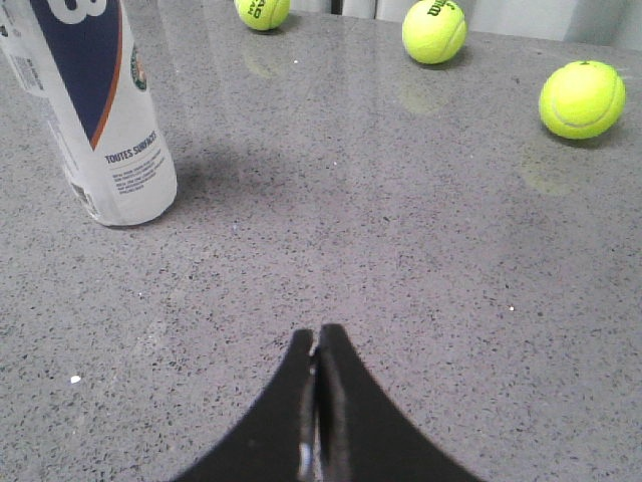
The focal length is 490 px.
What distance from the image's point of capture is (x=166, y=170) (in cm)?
35.9

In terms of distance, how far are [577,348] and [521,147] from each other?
206 mm

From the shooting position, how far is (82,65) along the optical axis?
0.282 metres

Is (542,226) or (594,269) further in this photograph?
(542,226)

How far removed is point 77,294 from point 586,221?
0.370 meters

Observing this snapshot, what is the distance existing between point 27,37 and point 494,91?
419 millimetres

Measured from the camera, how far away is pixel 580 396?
0.280 m

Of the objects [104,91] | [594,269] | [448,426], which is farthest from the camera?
[594,269]

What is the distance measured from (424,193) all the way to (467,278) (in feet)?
0.296

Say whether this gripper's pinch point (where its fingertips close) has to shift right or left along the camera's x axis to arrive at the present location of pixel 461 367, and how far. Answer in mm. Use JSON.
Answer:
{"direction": "right", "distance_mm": 82}

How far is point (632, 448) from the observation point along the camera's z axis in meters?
0.259

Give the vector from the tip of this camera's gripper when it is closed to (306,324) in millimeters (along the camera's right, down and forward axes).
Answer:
(-10, 29, 199)

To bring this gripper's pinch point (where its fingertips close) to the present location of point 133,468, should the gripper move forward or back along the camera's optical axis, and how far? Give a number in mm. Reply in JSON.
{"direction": "forward", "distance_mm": 140}

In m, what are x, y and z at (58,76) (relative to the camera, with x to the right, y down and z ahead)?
(-0.147, -0.086, 0.282)

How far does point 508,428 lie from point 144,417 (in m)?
0.198

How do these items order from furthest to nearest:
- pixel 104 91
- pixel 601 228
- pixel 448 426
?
1. pixel 601 228
2. pixel 104 91
3. pixel 448 426

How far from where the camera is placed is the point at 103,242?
1.206 ft

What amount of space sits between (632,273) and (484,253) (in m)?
0.098

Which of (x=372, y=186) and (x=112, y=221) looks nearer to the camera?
(x=112, y=221)

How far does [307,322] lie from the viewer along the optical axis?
1.039 ft

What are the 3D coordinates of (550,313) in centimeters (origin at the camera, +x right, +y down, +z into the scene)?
(14.9, 5.4, 31.9)

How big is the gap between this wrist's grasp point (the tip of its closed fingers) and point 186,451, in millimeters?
183

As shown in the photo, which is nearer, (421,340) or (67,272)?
(421,340)

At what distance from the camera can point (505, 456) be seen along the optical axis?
0.845 ft

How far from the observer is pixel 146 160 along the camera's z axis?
13.53 inches

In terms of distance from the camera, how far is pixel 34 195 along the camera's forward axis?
0.406 m

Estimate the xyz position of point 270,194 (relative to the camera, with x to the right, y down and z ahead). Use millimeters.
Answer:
(-39, -29, 404)
